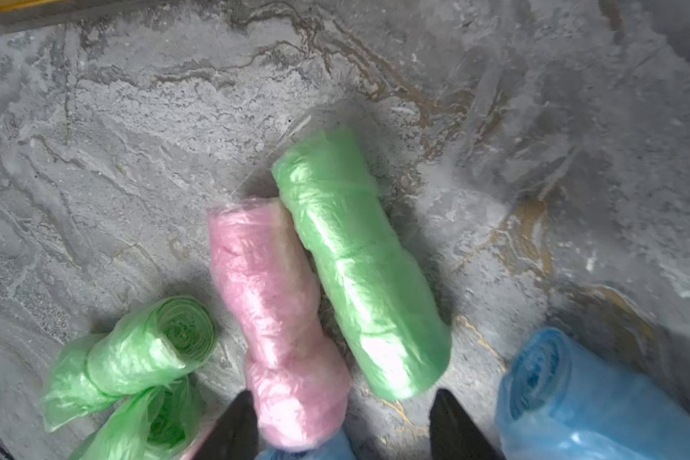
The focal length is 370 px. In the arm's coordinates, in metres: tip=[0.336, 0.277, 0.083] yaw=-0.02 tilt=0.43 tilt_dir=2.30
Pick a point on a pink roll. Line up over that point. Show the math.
Pink roll: at (280, 325)
Going straight down, the gripper lands at: (384, 331)
Offset right in the image ≈ -0.045 m
Offset up in the image ≈ -0.007 m
Image right, in the arm's axes = (cos(yaw), sin(yaw)) = (cos(-0.02), sin(-0.02)) = (1.000, -0.020)
Image up, in the arm's axes = (-sin(yaw), cos(yaw)) = (0.020, 1.000)
Move = offset right × image right + offset up × image up = -0.045 × (1.000, -0.020) + (-0.007) × (0.020, 1.000) = (-0.045, -0.006) m
New position = tip + move = (0.336, 0.277) + (-0.045, -0.006) = (0.291, 0.271) m
Length of the move = √((-0.045)² + (-0.006)²) = 0.045 m
Lined up before the move (within 0.02 m)? 0.045 ≥ 0.02, so no
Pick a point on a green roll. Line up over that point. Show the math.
Green roll: at (361, 262)
Going straight down, the gripper lands at: (384, 331)
Offset right in the image ≈ -0.009 m
Offset up in the image ≈ 0.024 m
Image right, in the arm's axes = (cos(yaw), sin(yaw)) = (cos(-0.02), sin(-0.02)) = (1.000, -0.020)
Image up, in the arm's axes = (-sin(yaw), cos(yaw)) = (0.020, 1.000)
Move = offset right × image right + offset up × image up = -0.009 × (1.000, -0.020) + 0.024 × (0.020, 1.000) = (-0.009, 0.024) m
New position = tip + move = (0.336, 0.277) + (-0.009, 0.024) = (0.327, 0.301) m
Length of the move = √((-0.009)² + 0.024²) = 0.026 m
Lined up before the move (within 0.02 m)? 0.026 ≥ 0.02, so no
